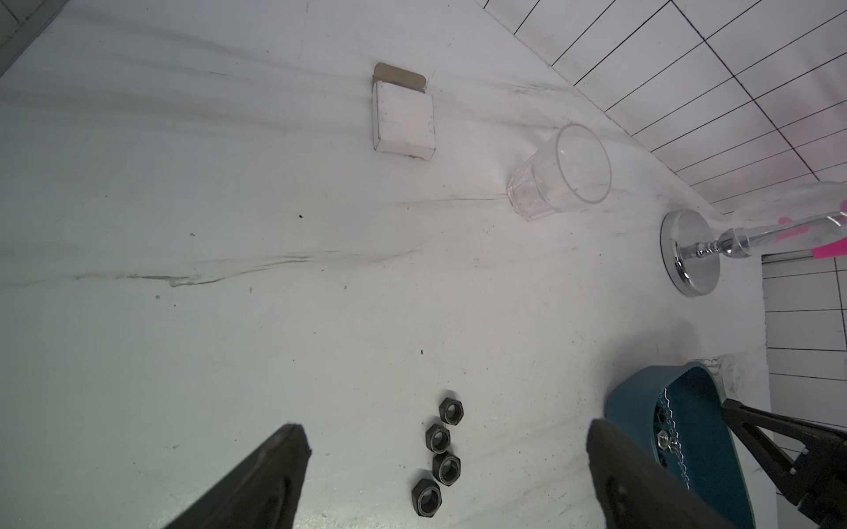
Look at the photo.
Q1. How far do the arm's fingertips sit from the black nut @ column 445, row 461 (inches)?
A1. 8 in.

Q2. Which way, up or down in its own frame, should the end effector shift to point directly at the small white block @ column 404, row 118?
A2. Up.

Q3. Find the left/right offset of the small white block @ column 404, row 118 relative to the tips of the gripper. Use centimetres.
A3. 3 cm left.

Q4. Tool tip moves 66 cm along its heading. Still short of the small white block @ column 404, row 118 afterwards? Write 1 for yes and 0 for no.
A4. 0

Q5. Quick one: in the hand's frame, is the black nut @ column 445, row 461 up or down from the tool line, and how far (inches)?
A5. 7 in down.

